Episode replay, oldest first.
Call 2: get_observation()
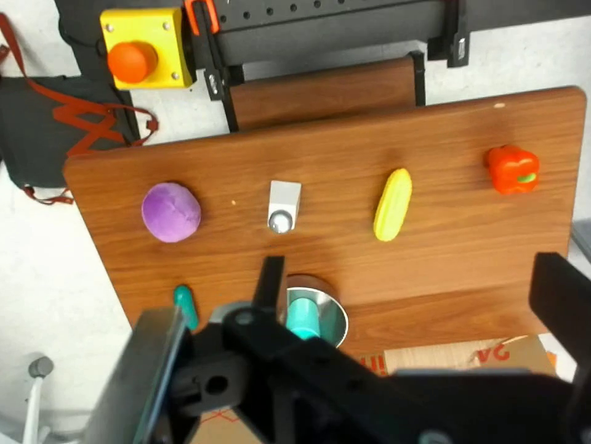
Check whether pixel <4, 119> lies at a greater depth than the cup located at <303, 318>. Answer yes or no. Yes.
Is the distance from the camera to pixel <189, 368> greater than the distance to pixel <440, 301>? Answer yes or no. No.
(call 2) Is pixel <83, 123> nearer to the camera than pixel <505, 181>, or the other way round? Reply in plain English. Pixel <505, 181> is the nearer one.
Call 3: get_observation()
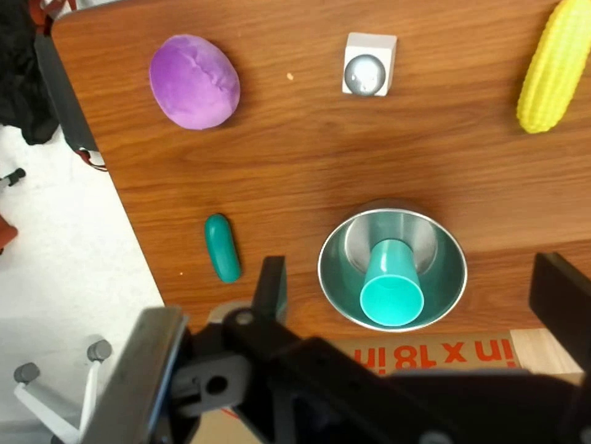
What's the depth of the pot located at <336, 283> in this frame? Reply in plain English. Depth: 15.7 inches.
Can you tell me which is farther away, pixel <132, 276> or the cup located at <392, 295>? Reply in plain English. Looks like pixel <132, 276>.
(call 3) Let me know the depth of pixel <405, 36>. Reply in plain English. It's about 13.0 inches away.
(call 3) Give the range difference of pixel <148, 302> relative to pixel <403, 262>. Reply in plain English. Approximately 45.1 inches.
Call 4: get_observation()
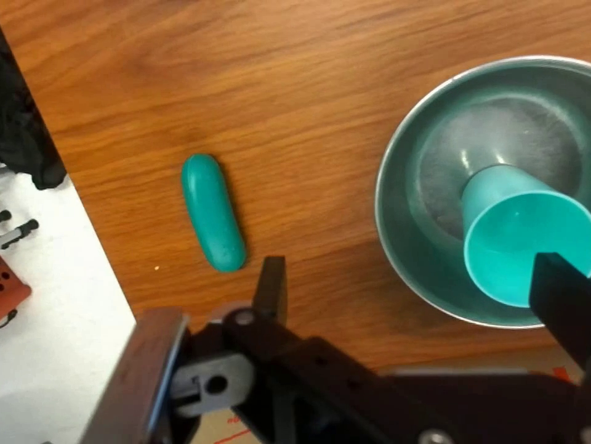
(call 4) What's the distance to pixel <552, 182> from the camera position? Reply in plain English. The depth is 8.7 inches.
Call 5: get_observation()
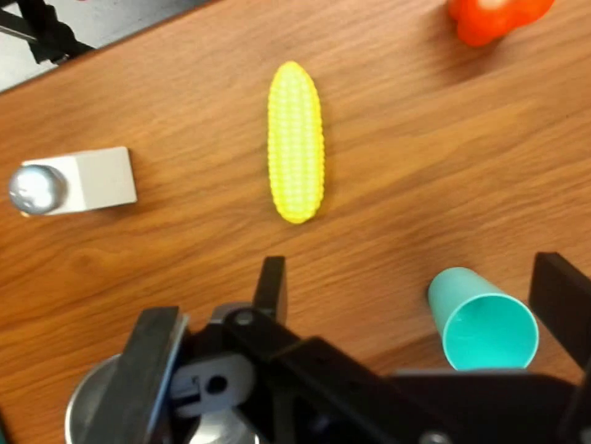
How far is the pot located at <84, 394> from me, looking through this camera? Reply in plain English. The pot located at <84, 394> sits about 11.1 inches away.
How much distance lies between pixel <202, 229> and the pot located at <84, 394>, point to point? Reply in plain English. Around 4.8 inches.
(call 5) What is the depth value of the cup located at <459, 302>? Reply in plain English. The depth is 9.4 inches.
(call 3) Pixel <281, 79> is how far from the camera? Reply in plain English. Roughly 14.3 inches.
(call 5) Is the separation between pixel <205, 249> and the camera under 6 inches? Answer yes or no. No.
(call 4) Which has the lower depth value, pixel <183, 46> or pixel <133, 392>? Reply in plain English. Pixel <133, 392> is the nearer one.
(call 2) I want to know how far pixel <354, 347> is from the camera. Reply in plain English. Depth: 25.8 inches.
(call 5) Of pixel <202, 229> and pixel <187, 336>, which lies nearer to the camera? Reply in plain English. That's pixel <187, 336>.
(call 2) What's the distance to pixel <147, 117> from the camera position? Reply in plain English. Around 50.3 inches.
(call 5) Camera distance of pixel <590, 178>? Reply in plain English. 10.9 inches or so.
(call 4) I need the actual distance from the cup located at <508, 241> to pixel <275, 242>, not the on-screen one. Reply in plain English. Around 5.2 inches, point to point.
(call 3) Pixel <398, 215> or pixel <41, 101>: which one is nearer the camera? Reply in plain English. Pixel <398, 215> is closer to the camera.
